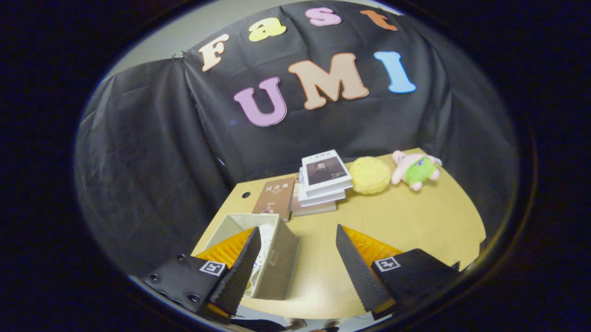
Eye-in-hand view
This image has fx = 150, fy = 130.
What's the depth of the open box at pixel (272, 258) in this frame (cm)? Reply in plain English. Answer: The open box at pixel (272, 258) lies at roughly 27.7cm from the camera.
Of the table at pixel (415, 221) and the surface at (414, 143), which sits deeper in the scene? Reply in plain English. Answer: In this photo, of the table at pixel (415, 221) and the surface at (414, 143), the more distant one is the surface at (414, 143).
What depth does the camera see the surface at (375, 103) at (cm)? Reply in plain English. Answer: Seen from the camera, the surface at (375, 103) lies at a depth of 65.8cm.
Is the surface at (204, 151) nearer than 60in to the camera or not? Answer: Yes
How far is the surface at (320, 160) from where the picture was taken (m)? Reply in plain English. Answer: Looking through the camera, the surface at (320, 160) is about 0.694m away.
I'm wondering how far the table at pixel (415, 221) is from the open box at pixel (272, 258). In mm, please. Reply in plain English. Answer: The distance of the open box at pixel (272, 258) from the table at pixel (415, 221) is about 442mm.
